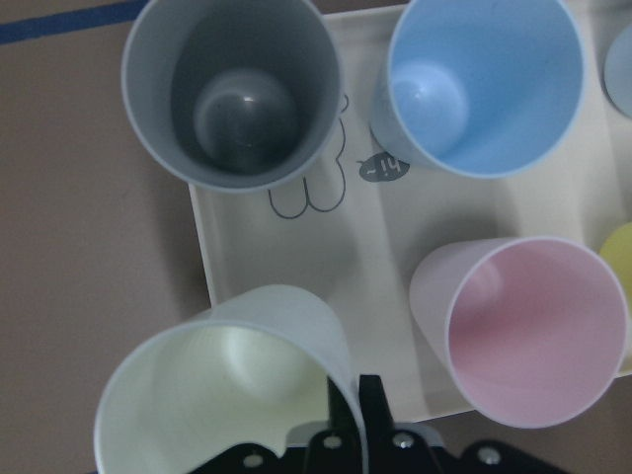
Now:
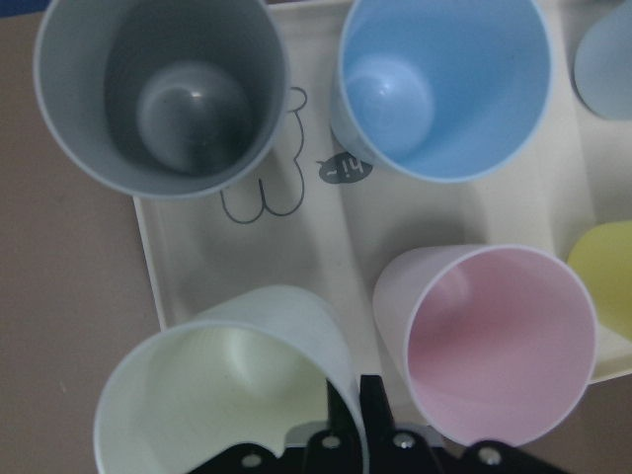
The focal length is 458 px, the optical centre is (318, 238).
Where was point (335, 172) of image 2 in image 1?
[374, 171]
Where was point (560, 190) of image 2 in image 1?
[591, 188]
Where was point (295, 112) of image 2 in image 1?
[338, 114]
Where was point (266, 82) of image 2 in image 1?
[316, 87]
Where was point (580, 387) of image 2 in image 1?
[610, 371]
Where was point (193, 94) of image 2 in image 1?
[245, 98]
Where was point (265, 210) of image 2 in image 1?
[308, 206]
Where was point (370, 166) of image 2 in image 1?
[407, 165]
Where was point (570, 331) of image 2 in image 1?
[601, 319]
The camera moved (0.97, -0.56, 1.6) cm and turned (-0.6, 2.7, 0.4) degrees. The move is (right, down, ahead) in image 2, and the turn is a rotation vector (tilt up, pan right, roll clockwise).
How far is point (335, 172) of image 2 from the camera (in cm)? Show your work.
Same point in image 1: (374, 171)
Lens distortion: small
Corrected for the turn = (374, 171) rotated by (0.6, -2.7, -0.4) degrees = (352, 166)
Parallax in x = 352 - 335 = 17 px
Pixels from centre = 352 - 318 = 34 px
Depth = (focal length · move right - pixels from centre · move ahead) / parallax = (458 · 0.97 - 34 · 1.6) / 17 = (444.26 - 54.4) / 17 = 389.86 / 17 = 22.9 cm
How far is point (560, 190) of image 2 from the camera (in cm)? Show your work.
Same point in image 1: (591, 188)
Lens distortion: small
Corrected for the turn = (591, 188) rotated by (0.6, -2.7, -0.4) degrees = (562, 183)
Parallax in y = 183 - 190 = -7 px, too small to triangulate
Depth by eye ≈ 25.4 cm
